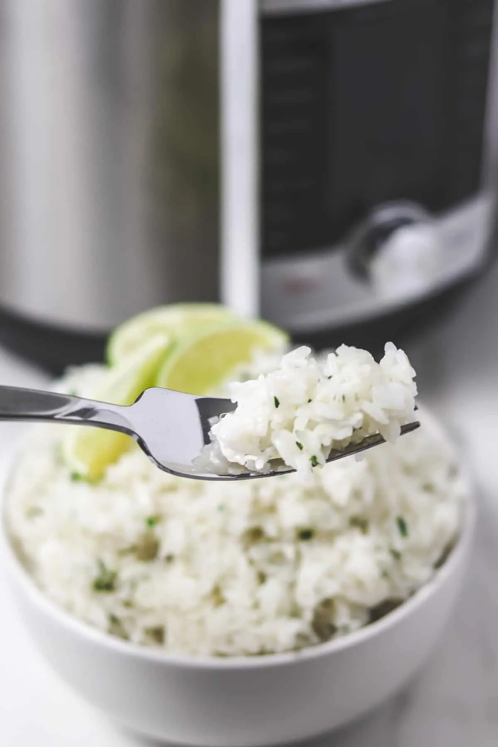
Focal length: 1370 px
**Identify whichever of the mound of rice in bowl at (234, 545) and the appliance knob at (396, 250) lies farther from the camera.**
the appliance knob

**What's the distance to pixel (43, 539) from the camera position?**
417 millimeters

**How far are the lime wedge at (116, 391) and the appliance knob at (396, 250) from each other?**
152 millimeters

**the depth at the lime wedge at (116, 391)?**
433 millimeters

